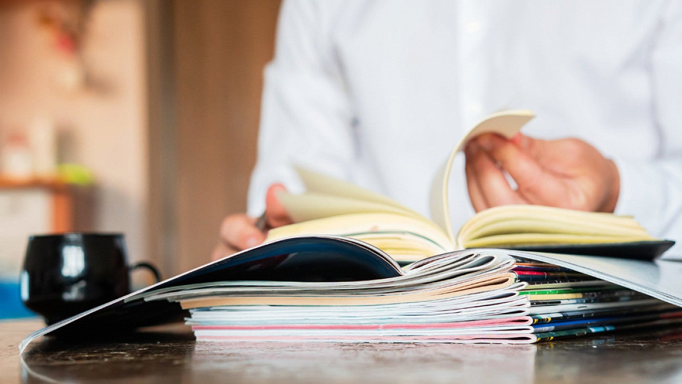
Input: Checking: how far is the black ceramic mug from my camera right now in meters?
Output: Looks like 0.723 metres.
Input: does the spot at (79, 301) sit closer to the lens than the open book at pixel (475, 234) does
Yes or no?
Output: no
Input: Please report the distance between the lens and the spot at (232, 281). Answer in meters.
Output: Somewhere near 0.587 metres.
